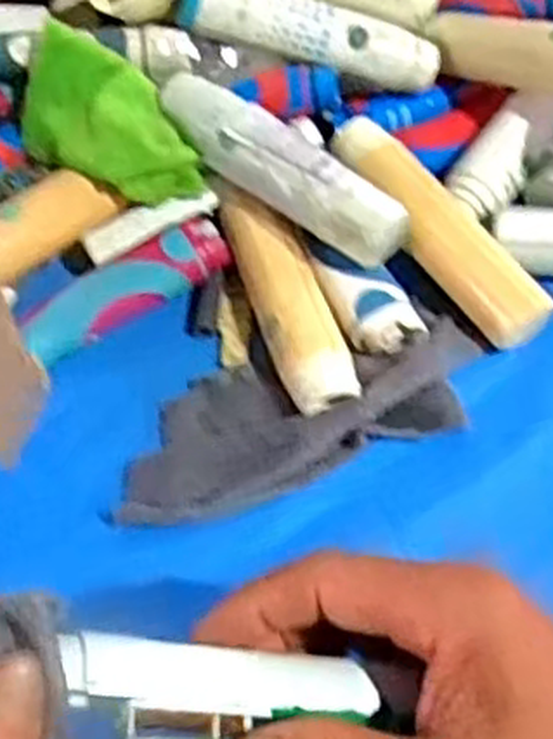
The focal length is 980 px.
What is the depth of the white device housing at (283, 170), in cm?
49.2
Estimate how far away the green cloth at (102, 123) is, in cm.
50.3
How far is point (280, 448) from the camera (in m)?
0.447
